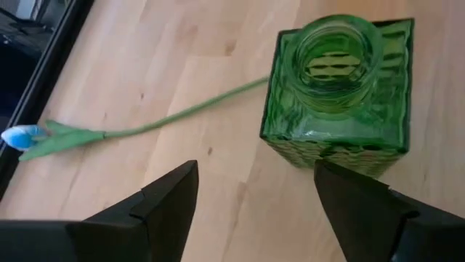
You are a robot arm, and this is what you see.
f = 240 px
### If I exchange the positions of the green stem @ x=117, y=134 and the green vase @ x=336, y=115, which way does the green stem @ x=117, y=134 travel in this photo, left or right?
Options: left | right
right

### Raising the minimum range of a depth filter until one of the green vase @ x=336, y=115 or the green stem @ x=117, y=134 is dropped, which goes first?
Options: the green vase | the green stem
the green vase

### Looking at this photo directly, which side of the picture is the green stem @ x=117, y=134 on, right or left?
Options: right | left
left

